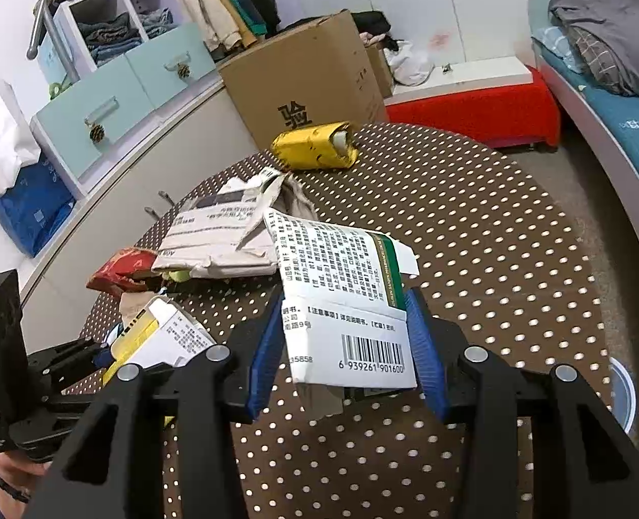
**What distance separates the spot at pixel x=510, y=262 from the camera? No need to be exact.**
0.18 m

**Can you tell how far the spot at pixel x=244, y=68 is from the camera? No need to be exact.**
0.91 m

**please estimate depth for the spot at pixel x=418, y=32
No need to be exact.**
1.18 m

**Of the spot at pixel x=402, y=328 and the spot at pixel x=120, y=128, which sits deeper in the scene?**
the spot at pixel x=120, y=128

